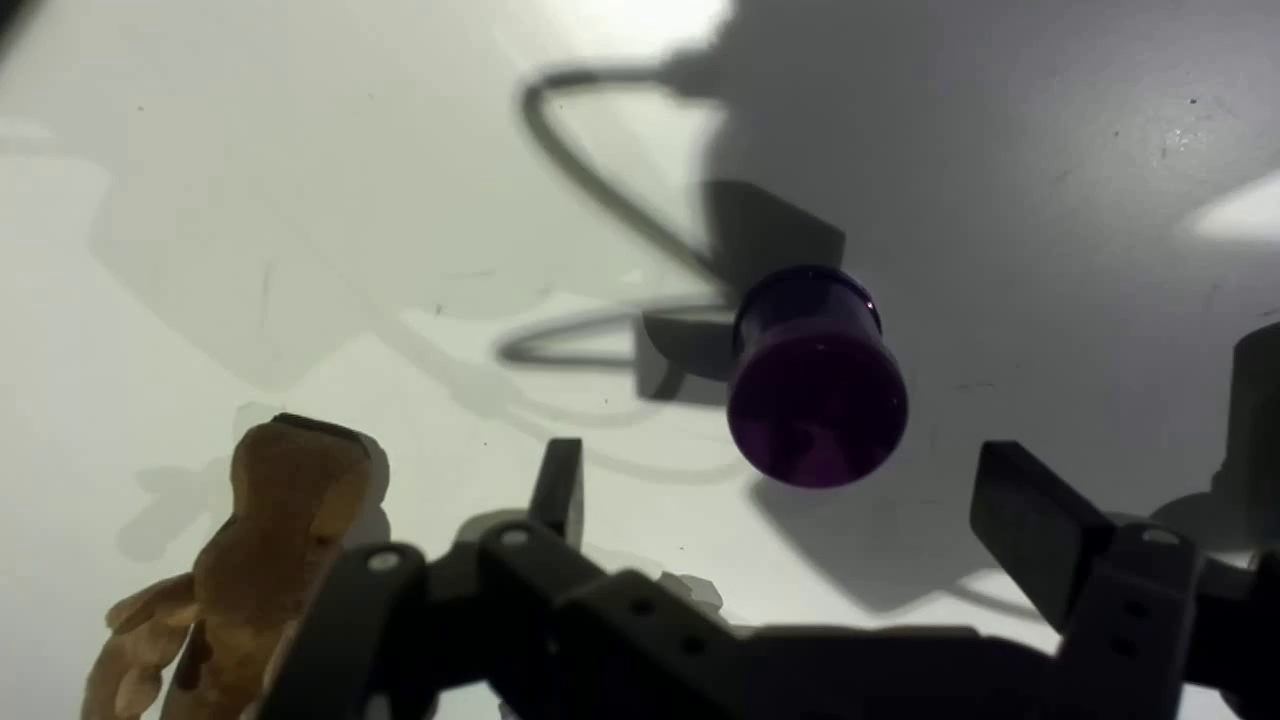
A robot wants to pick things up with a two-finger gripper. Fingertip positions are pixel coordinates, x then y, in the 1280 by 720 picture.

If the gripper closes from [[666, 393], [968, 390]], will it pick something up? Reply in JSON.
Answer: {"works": true}

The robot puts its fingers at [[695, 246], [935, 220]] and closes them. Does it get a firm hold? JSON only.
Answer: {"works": false, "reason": "misses"}

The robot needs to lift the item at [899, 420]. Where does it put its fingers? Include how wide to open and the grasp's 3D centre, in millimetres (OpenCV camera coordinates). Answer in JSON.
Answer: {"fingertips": [[698, 377], [933, 357]], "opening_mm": 66, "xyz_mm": [48, 1, 212]}

